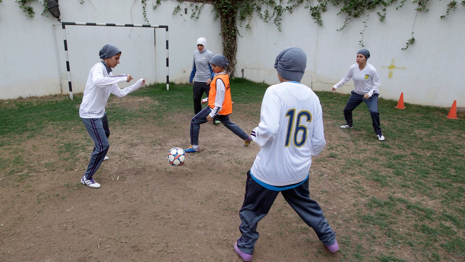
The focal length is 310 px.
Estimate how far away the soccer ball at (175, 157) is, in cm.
478.9
